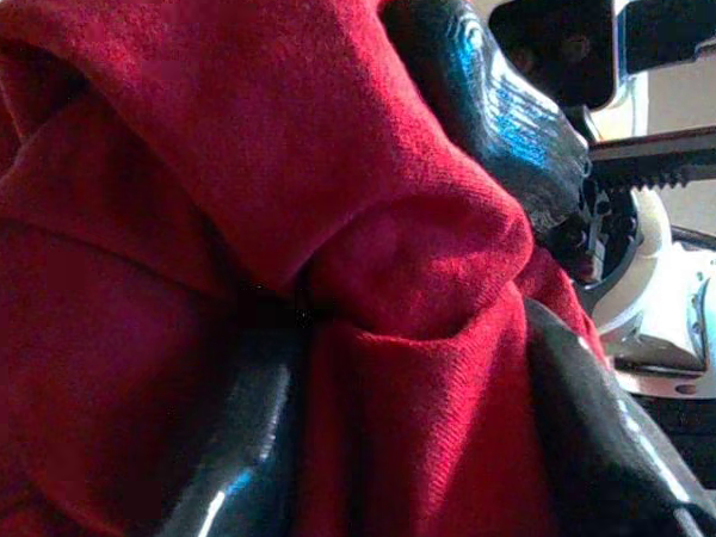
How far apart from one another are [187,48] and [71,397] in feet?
0.18

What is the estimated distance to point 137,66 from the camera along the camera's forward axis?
0.06 m

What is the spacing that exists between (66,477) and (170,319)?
0.03 meters

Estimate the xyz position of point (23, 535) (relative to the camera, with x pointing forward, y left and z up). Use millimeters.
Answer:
(75, 52, -42)

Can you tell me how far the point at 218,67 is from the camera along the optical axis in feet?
0.21

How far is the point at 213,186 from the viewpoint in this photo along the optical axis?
0.209 feet

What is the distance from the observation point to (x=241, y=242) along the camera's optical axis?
67 mm

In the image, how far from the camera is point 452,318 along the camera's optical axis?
69 millimetres

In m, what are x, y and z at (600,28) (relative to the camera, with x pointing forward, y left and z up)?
(0.122, -0.061, 0.060)

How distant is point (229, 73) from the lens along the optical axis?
2.49 inches

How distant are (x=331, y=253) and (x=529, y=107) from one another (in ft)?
0.14

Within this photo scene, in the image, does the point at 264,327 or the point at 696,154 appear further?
the point at 696,154

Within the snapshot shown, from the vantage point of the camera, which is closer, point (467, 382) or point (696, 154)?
point (467, 382)

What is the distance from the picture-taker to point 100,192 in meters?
0.07

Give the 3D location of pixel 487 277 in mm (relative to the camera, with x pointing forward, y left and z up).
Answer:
(71, -19, -1)

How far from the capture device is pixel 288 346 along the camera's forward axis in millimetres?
74

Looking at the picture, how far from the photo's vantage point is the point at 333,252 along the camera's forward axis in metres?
0.07

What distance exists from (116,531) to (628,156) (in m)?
0.12

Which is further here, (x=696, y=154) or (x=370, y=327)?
(x=696, y=154)

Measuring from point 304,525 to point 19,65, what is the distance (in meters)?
0.08

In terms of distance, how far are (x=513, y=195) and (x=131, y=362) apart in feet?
0.22
